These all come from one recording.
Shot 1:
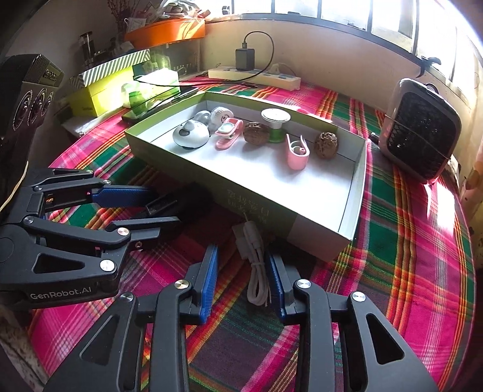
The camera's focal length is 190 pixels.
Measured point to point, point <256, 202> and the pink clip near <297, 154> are 8.2 cm apart.
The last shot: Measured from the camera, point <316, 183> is 16.9 cm away.
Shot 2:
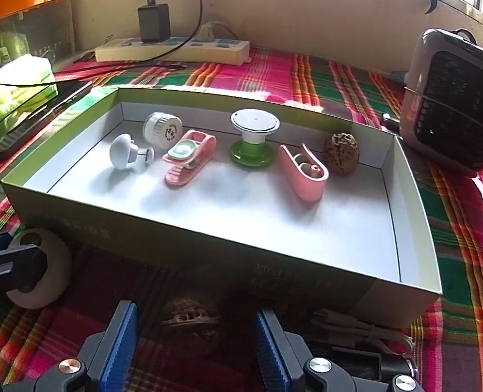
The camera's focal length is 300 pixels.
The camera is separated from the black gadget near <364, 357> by 10.0 cm.
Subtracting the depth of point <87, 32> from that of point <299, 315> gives -37.9 cm.
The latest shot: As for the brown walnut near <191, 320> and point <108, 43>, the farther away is point <108, 43>.
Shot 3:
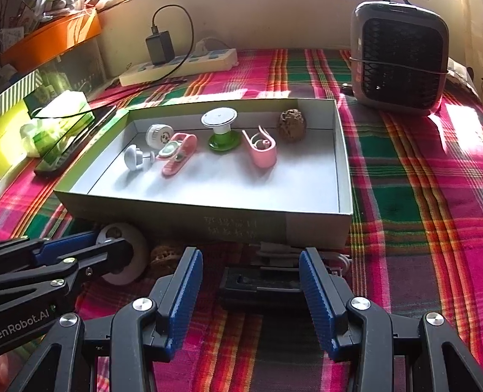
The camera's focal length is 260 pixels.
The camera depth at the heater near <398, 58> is 21.1 cm.
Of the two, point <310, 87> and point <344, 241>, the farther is point <310, 87>.
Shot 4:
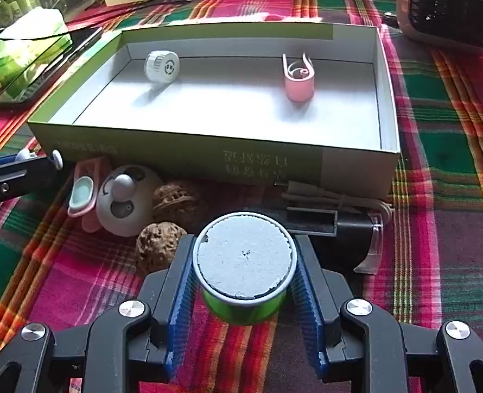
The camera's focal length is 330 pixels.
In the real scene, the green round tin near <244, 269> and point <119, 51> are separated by 27.1 cm, point to point.
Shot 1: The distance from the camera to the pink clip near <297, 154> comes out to 16.9 cm.
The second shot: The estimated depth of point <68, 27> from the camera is 47.0 cm.
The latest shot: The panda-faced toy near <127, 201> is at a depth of 17.0 cm.
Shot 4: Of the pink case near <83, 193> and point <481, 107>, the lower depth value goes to the pink case near <83, 193>.
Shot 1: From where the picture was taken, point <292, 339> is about 8.9 cm away.
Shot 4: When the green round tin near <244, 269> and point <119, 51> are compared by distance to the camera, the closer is the green round tin near <244, 269>.
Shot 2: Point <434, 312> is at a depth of 13.8 cm.
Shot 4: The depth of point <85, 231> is 18.3 cm.
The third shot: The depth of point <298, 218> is 14.0 cm.
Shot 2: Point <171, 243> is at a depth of 12.5 cm.
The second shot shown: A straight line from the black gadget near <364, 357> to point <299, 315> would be 4.1 cm long.
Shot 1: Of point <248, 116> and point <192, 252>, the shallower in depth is point <192, 252>.
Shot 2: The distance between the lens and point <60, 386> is 5.5 cm.
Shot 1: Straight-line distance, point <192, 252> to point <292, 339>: 9.2 cm.
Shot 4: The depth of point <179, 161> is 18.6 cm.
